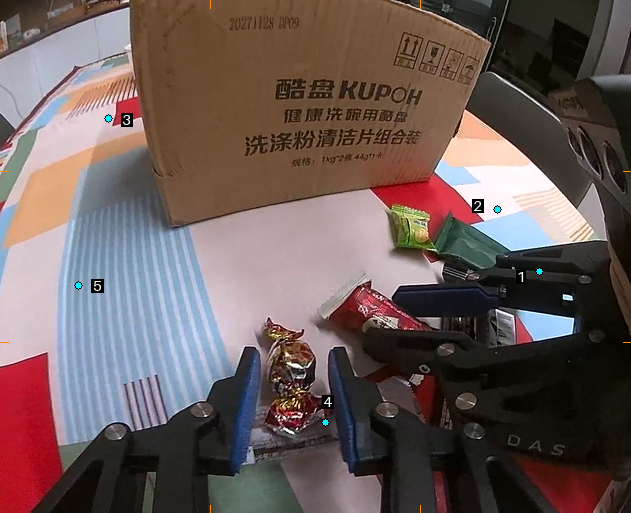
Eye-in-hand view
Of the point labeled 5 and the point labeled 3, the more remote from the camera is the point labeled 3.
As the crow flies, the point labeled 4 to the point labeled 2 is 0.272 m.
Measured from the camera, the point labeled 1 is 0.120 m away.
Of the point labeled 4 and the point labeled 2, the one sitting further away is the point labeled 2.
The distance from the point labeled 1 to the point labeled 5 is 0.266 m.
